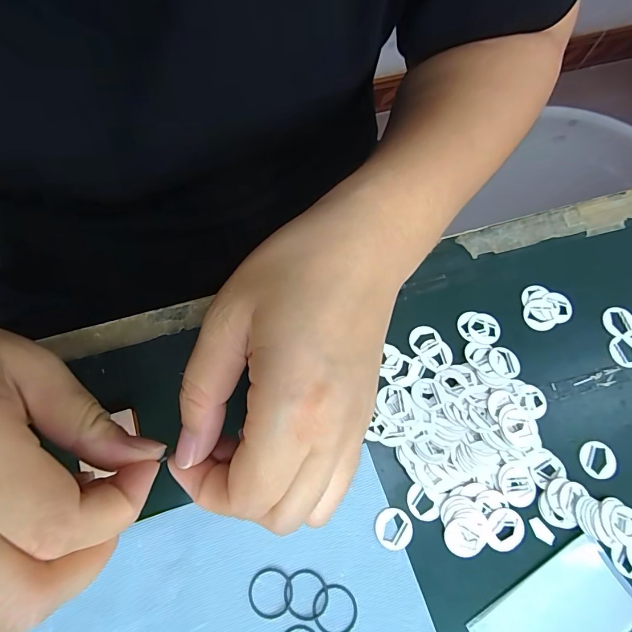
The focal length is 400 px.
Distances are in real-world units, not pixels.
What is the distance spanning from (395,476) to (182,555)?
4.34 inches

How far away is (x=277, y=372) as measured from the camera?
0.127m

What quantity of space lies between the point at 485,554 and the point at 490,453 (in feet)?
0.155

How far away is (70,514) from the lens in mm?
113

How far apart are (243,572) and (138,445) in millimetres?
89

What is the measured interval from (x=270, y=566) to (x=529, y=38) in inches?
12.37

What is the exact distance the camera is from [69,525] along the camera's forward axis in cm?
11.2

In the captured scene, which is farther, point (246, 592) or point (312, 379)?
point (246, 592)

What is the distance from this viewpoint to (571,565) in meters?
0.197

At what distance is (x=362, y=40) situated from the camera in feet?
0.677

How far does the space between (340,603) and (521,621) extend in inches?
3.33

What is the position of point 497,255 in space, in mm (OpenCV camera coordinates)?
(110, -37, 248)

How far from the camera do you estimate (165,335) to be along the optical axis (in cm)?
22.1

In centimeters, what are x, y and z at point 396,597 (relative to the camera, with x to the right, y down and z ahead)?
(3.7, 13.3, 19.0)

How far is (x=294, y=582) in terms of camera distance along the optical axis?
0.189 meters

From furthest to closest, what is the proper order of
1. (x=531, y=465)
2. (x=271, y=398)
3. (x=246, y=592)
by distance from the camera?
(x=531, y=465)
(x=246, y=592)
(x=271, y=398)

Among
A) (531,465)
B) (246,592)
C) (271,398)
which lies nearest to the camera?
(271,398)

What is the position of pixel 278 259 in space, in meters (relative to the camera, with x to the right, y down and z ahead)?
(-0.014, -0.021, 0.147)

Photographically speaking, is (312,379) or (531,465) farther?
(531,465)

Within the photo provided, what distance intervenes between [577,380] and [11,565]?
0.853 ft

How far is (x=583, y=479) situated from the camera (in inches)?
8.30

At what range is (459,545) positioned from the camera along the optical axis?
198 millimetres
